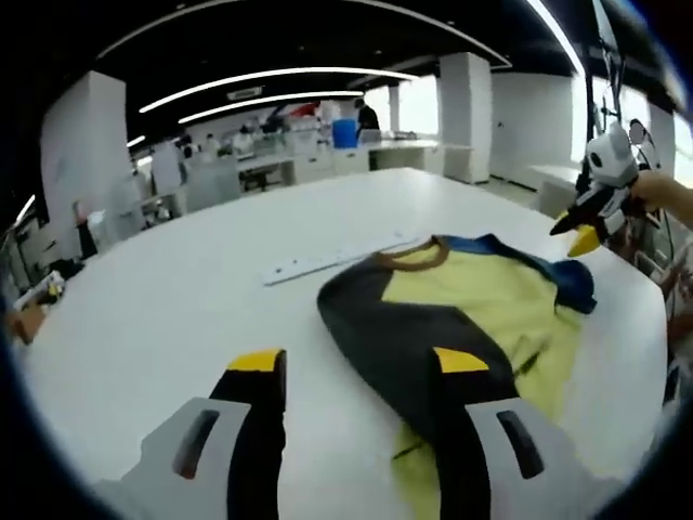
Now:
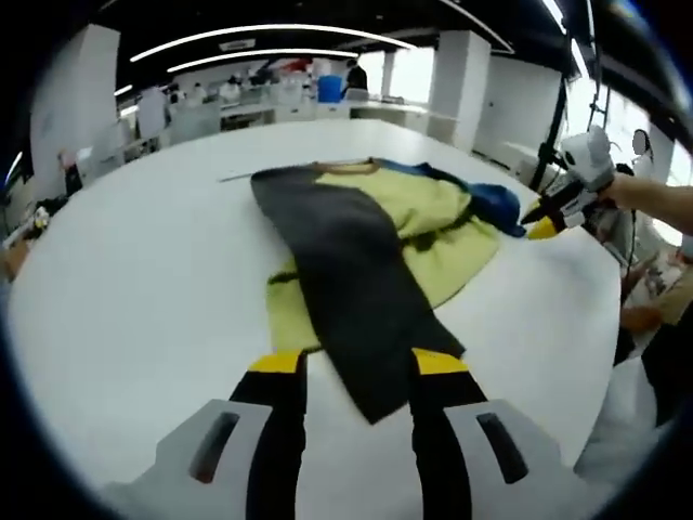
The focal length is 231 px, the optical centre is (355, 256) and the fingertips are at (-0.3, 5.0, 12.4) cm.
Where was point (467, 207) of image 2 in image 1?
[555, 300]
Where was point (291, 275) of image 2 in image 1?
[414, 446]
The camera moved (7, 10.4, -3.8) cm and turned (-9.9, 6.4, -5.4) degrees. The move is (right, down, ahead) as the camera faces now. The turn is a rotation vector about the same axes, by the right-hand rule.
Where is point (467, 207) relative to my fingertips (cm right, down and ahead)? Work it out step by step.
In image 1: (555, 300)
Lens distortion: too large to triangulate
Estimated depth ≈ 29.4 cm
Right of the camera ≈ 15.7 cm
Down from the camera ≈ -6.9 cm
From the fingertips = (right, down, depth) - fingertips = (15.7, -6.9, 29.4) - (-0.3, 5.0, 12.4) = (16.0, -11.9, 17.0) cm
Between the fingers? no
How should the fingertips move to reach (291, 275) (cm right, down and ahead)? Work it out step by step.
In image 1: (414, 446)
Lens distortion: too large to triangulate
Estimated depth ≈ 18.7 cm
Right of the camera ≈ -5.4 cm
Down from the camera ≈ 1.6 cm
From the fingertips = (right, down, depth) - fingertips = (-5.4, 1.6, 18.7) - (-0.3, 5.0, 12.4) = (-5.1, -3.4, 6.3) cm
Between the fingers? no
